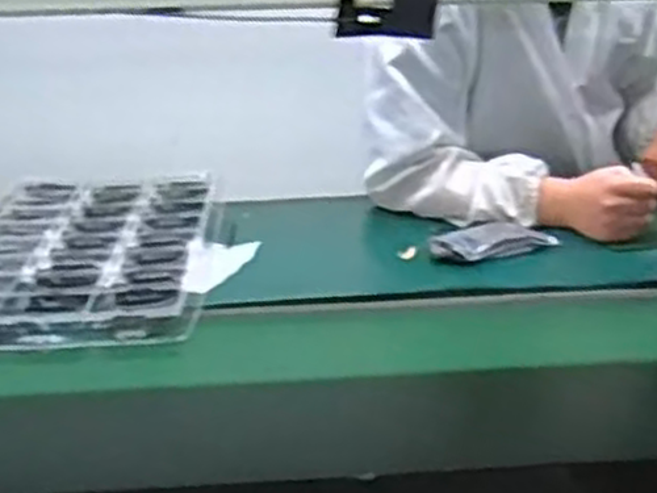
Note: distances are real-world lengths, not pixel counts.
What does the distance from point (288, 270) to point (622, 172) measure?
424 millimetres

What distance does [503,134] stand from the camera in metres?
1.34

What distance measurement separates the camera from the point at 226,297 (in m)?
1.03

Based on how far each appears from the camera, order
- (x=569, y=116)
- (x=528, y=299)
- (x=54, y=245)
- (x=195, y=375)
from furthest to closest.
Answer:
(x=569, y=116) → (x=54, y=245) → (x=528, y=299) → (x=195, y=375)

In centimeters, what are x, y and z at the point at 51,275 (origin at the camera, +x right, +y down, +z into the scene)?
(-31.9, 3.4, 110.3)

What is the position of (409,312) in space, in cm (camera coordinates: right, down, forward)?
(9.0, 7.3, 104.5)

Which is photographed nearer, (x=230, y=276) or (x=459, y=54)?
(x=230, y=276)

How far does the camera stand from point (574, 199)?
117.4cm

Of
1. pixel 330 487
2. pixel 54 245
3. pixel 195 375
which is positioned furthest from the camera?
pixel 54 245

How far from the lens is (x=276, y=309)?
102.8cm

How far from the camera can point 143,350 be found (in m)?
0.96

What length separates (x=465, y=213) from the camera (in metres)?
1.23

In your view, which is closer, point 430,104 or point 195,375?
point 195,375

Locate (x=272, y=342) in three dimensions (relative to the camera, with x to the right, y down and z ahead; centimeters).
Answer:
(-5.8, 10.0, 98.0)

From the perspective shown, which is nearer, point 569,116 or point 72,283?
point 72,283

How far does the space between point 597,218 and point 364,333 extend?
0.35 metres

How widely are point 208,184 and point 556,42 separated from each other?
523 mm

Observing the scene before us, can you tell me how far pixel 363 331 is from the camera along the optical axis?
1.01 metres

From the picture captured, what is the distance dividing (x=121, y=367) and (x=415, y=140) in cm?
49.6

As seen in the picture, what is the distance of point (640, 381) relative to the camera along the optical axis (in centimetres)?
119.1

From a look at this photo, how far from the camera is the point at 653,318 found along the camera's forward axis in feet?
3.38

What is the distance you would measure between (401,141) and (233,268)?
28.3 cm

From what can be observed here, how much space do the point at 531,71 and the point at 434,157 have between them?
7.87 inches
